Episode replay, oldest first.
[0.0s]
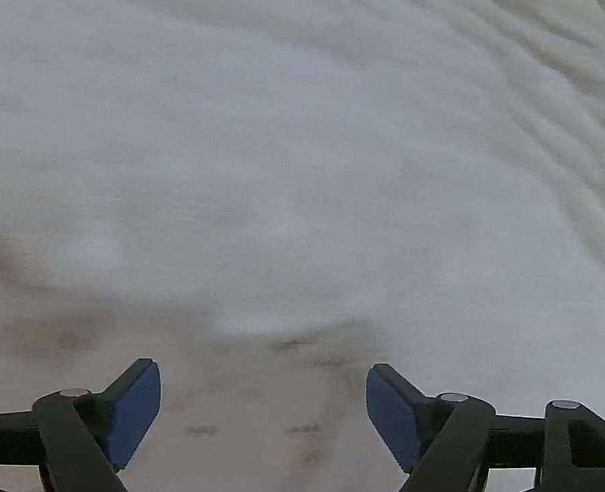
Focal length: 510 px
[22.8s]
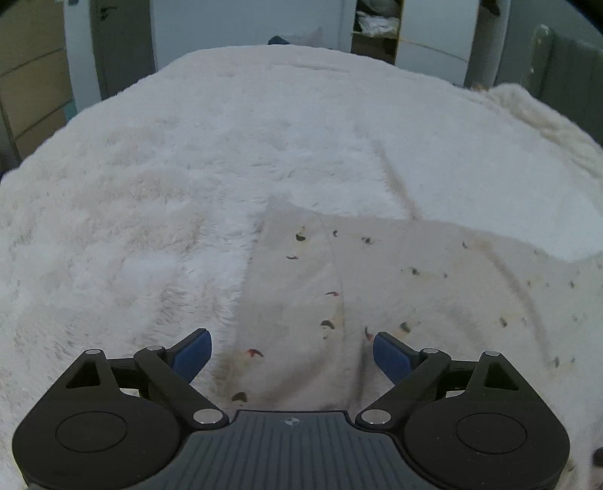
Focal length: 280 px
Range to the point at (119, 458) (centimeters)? Depth: 4.0cm.
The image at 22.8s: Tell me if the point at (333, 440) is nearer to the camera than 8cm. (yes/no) yes
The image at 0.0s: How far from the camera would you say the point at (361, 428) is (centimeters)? The camera is 29.8cm from the point at (361, 428).
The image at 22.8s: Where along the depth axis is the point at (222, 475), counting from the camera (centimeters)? It's about 4.3cm away.
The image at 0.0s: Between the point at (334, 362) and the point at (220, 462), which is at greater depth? The point at (334, 362) is more distant.
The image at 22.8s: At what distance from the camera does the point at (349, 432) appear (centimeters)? I'd say 5.7cm.
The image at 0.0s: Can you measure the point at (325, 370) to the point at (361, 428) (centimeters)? It comes to 4.3cm.
